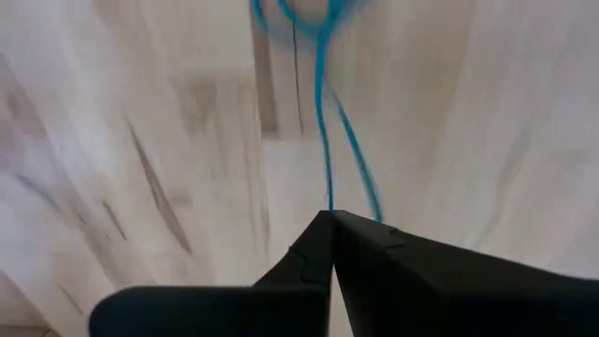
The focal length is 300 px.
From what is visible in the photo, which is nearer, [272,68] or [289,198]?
[272,68]

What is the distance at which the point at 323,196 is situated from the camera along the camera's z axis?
0.567ft

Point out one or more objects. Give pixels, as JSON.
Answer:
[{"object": "teal band", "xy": [323, 123]}]

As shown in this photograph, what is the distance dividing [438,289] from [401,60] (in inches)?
4.35

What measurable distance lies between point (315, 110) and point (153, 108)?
0.264ft

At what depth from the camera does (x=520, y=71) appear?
0.127 metres

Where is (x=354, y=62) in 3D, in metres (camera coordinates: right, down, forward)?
(0.023, -0.047, 0.131)

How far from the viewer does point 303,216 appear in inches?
7.19

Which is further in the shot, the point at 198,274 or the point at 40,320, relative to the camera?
the point at 40,320

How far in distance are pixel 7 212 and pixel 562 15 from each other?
0.321 meters

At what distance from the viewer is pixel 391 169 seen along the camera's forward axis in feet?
0.523

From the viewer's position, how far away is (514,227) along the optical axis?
0.572ft

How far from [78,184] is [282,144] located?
131mm

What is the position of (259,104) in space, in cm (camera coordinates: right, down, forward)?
(-2.0, -3.2, 14.5)

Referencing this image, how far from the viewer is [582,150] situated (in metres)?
0.144

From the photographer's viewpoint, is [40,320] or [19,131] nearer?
[19,131]

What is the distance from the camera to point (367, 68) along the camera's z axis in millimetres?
132

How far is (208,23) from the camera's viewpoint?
127 mm
